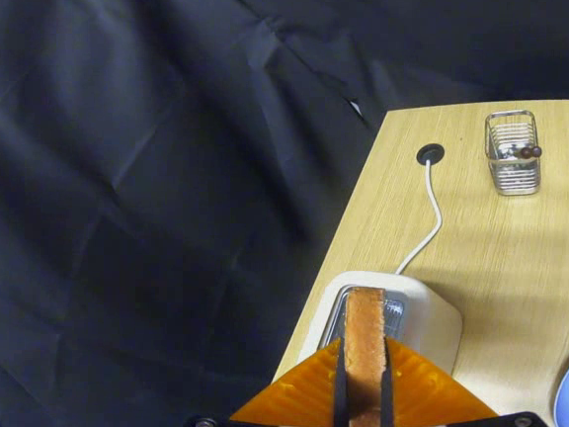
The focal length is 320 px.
- camera-to-pixel 475,209 minus camera-to-white toaster at 428,320? Reply in plain English.
- Close to 0.186 m.
- Is it more than 0.2 m from the camera to pixel 457,165?
- yes
- Which is the closer of the two, pixel 467,187 or pixel 469,310? Reply in plain English.
- I'd say pixel 469,310.
- What's farther from the viewpoint: pixel 398,102 or pixel 133,77? Reply in plain English.
- Pixel 398,102, by depth.
- the depth at pixel 337,187? Reply in plain English.
- About 1.002 m from the camera.
